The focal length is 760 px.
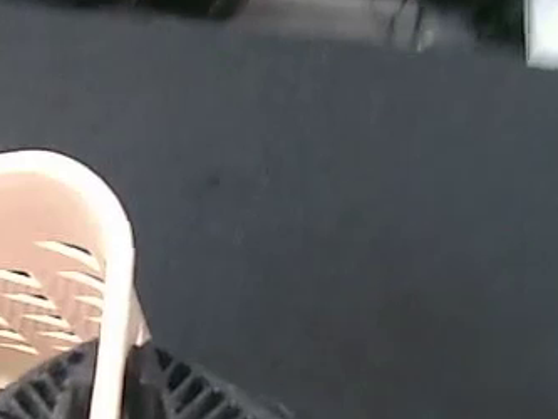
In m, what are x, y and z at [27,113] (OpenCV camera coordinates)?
(-0.118, -0.046, 0.349)

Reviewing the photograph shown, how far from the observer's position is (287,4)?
120.1cm

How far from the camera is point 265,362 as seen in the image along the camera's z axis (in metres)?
0.308

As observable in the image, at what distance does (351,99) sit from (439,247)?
0.082 metres

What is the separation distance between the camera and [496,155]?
0.354m

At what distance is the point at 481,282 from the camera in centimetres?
32.6

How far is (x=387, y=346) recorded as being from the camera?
0.313 m

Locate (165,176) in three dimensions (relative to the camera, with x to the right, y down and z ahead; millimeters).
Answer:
(-51, -15, 338)

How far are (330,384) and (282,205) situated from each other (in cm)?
8.0

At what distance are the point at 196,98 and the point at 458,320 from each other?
0.152 meters

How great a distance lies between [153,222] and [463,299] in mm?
133

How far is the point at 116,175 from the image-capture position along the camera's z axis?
0.338m

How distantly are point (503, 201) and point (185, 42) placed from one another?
0.539 feet

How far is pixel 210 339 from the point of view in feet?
1.018

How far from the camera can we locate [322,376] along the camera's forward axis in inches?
12.09

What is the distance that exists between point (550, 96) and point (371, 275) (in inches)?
4.89

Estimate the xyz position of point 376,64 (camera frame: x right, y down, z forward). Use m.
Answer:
(0.045, -0.069, 0.376)

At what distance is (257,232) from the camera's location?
32.9 cm
